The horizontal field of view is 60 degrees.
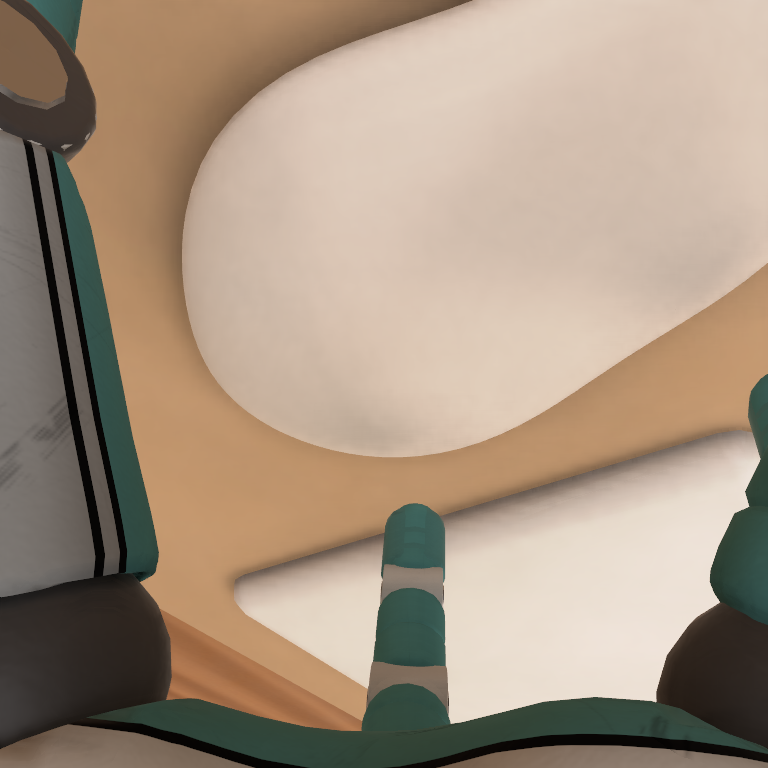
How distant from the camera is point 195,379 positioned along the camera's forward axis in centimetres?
23.1

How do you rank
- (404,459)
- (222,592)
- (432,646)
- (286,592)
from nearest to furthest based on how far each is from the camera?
(432,646) < (404,459) < (286,592) < (222,592)

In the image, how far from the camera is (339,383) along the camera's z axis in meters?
0.191

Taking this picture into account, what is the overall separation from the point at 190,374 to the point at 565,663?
0.247m

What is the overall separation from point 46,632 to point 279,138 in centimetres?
12.8

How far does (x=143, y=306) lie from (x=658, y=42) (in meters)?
0.156

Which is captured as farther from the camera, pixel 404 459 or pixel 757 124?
pixel 404 459

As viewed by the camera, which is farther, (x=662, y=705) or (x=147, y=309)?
(x=147, y=309)

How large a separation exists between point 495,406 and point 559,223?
0.207 ft

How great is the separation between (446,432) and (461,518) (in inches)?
3.15

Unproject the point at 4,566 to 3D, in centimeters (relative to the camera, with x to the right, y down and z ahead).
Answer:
(-2.3, 1.1, 4.1)

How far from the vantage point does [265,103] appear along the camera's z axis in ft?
0.486

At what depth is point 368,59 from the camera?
0.457ft

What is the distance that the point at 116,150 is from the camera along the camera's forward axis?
17.1cm

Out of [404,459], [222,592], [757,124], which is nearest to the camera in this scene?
[757,124]

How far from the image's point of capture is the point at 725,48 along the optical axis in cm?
12.9

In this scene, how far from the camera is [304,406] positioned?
7.96 inches

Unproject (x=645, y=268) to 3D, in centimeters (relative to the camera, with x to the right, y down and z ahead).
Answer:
(6.3, -2.8, 16.1)

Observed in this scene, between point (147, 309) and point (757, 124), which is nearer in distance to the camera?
point (757, 124)

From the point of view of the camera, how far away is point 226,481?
0.898ft

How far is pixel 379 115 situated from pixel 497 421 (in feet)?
0.327

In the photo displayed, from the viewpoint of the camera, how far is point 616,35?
12.9cm

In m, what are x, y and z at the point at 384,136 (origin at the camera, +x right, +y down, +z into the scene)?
(0.000, -0.053, 0.144)
